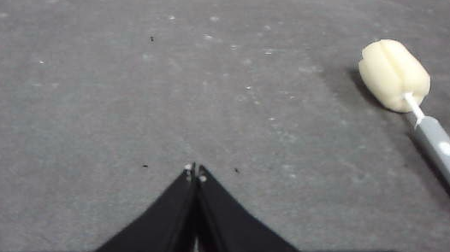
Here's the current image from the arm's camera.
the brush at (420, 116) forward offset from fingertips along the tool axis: 22.3 centimeters
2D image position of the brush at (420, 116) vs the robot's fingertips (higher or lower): higher
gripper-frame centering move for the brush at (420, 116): 20.4 centimeters to the right, then 6.7 centimeters down
